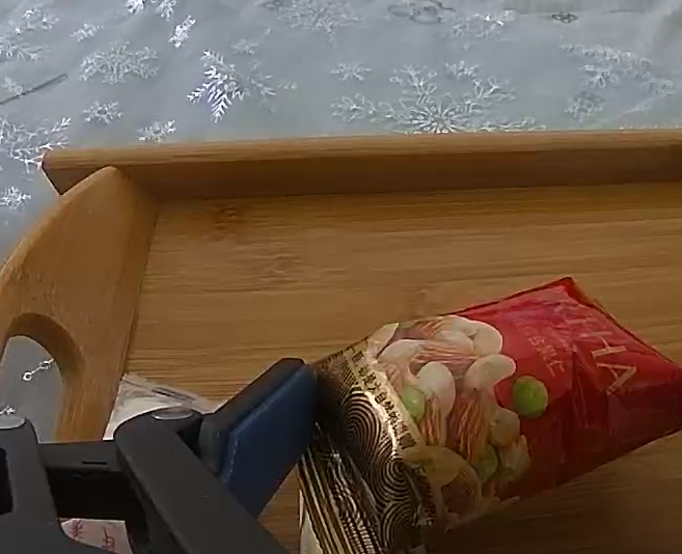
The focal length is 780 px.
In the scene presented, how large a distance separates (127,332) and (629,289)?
5.96 inches

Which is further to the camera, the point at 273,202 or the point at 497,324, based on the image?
the point at 273,202

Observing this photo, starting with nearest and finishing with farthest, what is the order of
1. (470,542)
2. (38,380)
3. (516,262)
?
(470,542) < (38,380) < (516,262)

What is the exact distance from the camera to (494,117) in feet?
1.026

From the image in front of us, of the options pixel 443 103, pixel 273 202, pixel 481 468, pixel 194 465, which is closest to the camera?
pixel 194 465

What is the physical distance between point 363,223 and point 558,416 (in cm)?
12.9

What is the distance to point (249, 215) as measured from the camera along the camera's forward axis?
0.258m

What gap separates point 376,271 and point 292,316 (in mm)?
31

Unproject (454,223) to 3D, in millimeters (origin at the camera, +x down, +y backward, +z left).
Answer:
(-17, -251, -37)

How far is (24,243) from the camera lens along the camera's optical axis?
20.9 cm

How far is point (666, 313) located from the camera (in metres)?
0.217

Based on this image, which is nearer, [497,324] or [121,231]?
[497,324]

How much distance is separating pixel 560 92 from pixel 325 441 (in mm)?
234

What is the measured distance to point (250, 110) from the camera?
0.317 meters

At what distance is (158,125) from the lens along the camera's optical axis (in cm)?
31.4

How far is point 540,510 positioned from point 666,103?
8.53 inches

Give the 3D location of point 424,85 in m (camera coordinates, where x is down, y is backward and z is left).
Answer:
(-0.084, -0.331, -0.035)

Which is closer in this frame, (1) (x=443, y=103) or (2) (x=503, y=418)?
(2) (x=503, y=418)

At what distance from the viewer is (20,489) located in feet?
0.281

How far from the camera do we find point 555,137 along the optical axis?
0.851 ft

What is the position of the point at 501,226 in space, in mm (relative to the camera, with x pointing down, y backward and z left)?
(-16, -249, -52)

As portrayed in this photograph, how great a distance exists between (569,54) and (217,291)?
21.6cm

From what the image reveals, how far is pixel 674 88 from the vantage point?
1.068 ft
